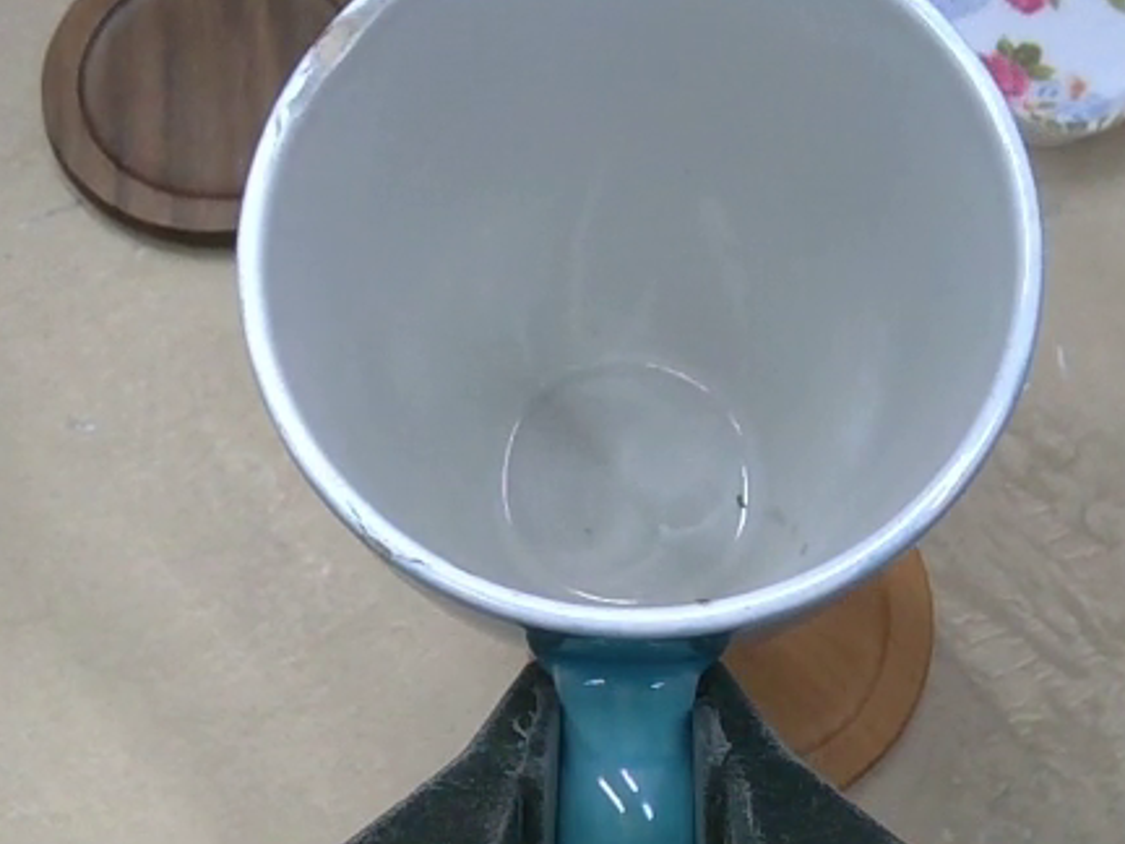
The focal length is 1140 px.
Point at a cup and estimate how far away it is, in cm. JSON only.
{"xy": [644, 204], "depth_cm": 15.7}
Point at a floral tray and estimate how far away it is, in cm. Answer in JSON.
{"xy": [1097, 9], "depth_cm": 30.1}
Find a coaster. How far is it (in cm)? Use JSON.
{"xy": [191, 27], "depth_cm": 28.2}
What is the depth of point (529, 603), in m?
0.11
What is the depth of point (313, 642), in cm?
25.0
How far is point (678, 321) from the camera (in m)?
0.18
